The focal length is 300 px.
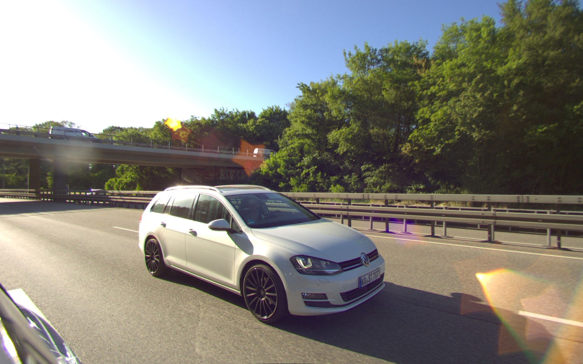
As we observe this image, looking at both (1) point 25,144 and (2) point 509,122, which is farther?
(1) point 25,144

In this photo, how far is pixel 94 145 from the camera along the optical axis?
1286 inches

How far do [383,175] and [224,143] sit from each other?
4079 centimetres

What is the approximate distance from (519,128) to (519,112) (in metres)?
1.57

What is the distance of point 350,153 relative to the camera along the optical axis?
32137 millimetres

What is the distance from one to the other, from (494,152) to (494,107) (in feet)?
10.6

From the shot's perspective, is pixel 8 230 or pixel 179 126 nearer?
pixel 8 230

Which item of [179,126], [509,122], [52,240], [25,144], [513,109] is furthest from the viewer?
[179,126]

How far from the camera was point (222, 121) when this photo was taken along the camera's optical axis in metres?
60.7

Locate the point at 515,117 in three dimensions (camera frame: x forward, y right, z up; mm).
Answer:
(19886, 14981, 4044)

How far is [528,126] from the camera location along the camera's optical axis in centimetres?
2001

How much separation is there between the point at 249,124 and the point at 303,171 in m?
35.6

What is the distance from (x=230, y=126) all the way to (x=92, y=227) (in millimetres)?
52881

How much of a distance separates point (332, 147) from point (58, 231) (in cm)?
2925

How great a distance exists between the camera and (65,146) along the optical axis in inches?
1241

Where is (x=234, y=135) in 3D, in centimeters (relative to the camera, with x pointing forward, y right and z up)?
(6210, -1082, 906)

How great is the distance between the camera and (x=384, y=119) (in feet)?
88.1

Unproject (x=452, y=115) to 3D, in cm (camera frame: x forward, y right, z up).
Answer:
(2011, 1097, 423)

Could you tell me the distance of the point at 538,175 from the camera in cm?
2119

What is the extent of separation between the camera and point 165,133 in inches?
2240

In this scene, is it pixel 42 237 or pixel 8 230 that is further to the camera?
pixel 8 230

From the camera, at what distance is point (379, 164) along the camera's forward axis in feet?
100

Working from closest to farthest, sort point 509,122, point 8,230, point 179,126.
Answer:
point 8,230 < point 509,122 < point 179,126
